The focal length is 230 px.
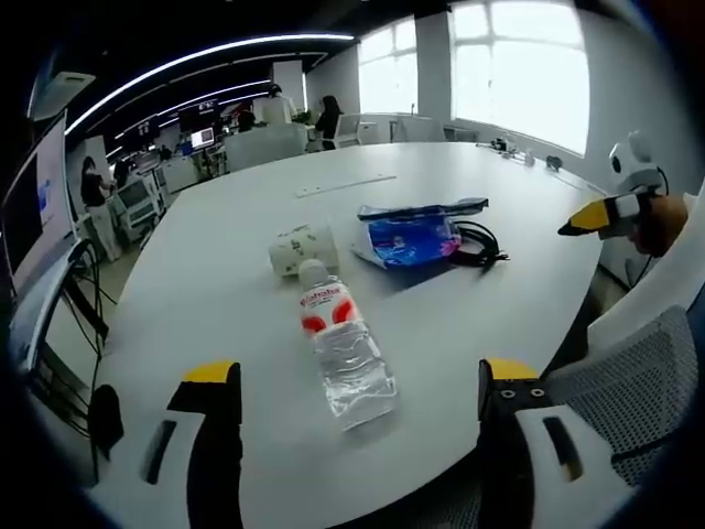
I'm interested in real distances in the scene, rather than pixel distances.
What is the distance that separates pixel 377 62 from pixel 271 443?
468.7 cm

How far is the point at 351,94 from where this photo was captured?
3946 mm

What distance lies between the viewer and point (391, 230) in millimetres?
303

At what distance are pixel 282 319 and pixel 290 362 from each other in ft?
0.189

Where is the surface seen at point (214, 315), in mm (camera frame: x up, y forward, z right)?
(-69, 247, -185)

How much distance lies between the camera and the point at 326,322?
0.173 meters

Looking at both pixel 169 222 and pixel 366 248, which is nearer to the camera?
pixel 366 248

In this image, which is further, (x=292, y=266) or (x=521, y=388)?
(x=292, y=266)

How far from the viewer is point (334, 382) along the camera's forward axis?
151 millimetres

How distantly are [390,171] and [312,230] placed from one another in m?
0.514

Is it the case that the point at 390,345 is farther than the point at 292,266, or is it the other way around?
the point at 292,266

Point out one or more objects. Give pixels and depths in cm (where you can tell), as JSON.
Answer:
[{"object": "cup", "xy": [300, 248], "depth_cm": 27.1}, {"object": "white table", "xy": [220, 265], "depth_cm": 33.2}, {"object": "water bottle", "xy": [344, 352]}]

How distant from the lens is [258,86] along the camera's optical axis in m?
4.198

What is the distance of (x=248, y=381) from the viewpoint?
0.180m

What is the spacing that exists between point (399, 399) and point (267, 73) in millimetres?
6698

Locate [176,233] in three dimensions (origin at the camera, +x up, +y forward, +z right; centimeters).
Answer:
(7.2, 45.3, -46.8)

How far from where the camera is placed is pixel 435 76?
7.194 feet

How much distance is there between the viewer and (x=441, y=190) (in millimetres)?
553
